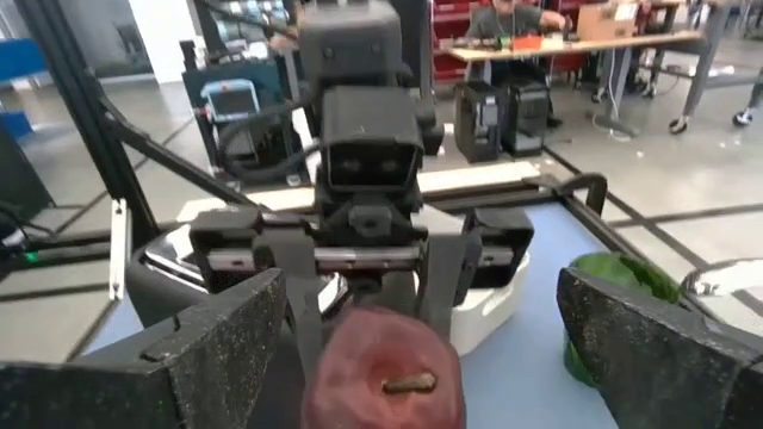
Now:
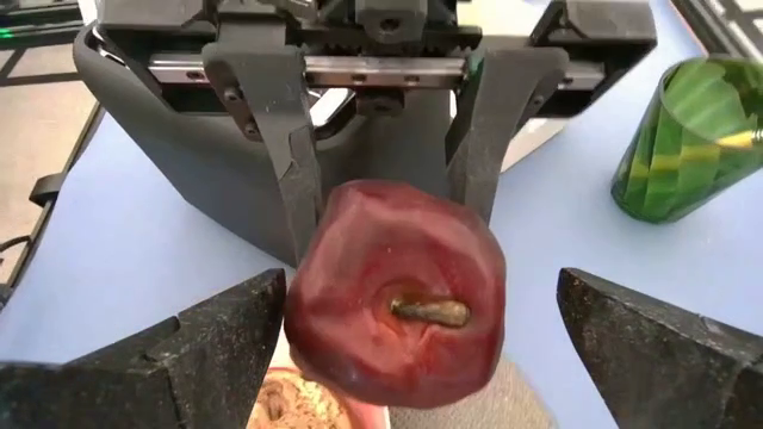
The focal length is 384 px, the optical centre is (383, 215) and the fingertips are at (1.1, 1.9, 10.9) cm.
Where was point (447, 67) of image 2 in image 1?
[408, 252]
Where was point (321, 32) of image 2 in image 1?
[326, 233]
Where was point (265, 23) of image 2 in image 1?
[291, 227]
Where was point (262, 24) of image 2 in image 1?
[289, 228]
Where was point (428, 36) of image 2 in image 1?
[394, 232]
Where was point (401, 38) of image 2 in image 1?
[376, 233]
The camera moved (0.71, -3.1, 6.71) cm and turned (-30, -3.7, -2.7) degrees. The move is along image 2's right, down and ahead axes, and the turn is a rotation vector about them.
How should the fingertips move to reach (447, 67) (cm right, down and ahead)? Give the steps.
In image 1: (408, 252)
Lens distortion: small, but the point shifts too little to triangulate reliably
Depth by eye ≈ 14.4 cm
Right of the camera = (x - centre x) * depth / focal length = (447 - 383) * 14.4 / 384 = 2.4 cm
Down from the camera = (y - centre y) * depth / focal length = (67 - 215) * 14.4 / 384 = -5.6 cm
From the fingertips = (right, down, depth) - fingertips = (2.4, -5.6, 14.4) - (1.1, 1.9, 10.9) = (1.3, -7.5, 3.5) cm
Between the fingers? no
